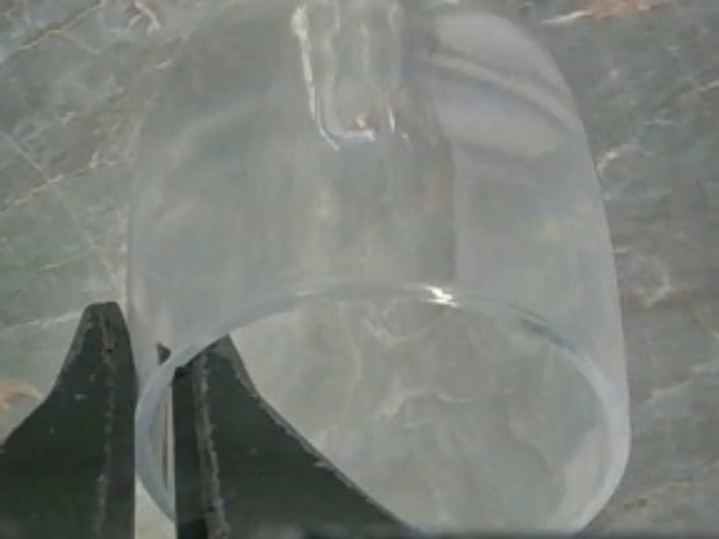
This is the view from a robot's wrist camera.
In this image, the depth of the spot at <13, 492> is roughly 8.1 cm.
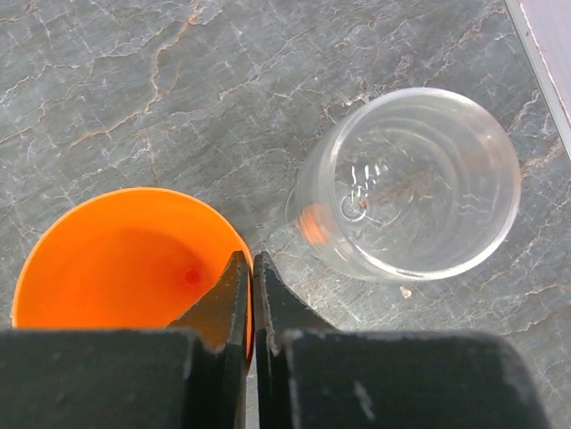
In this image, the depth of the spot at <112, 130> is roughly 29.5 cm.
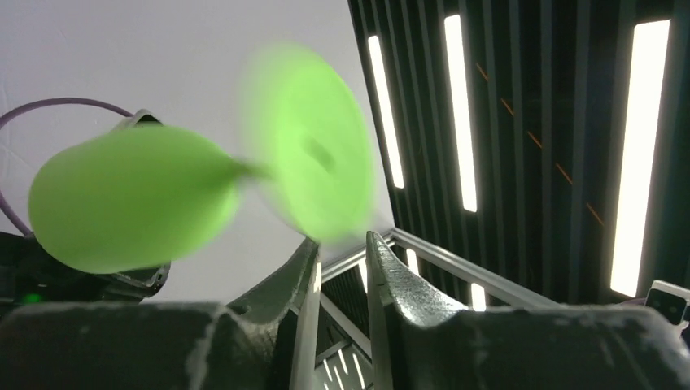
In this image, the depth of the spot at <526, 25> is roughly 152.6 cm.
